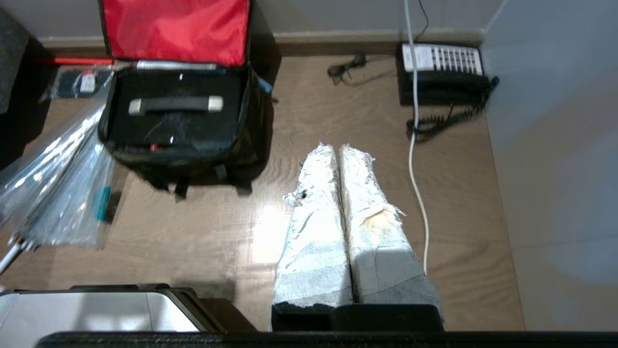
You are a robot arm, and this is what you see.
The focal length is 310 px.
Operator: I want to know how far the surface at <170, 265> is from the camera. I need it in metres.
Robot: 0.707
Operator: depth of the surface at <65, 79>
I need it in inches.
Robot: 34.2
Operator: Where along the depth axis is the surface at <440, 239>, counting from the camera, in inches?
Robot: 27.7
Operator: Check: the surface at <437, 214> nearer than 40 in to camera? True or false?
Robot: true
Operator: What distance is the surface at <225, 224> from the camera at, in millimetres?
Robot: 734
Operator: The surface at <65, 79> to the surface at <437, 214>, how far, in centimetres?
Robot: 106.6
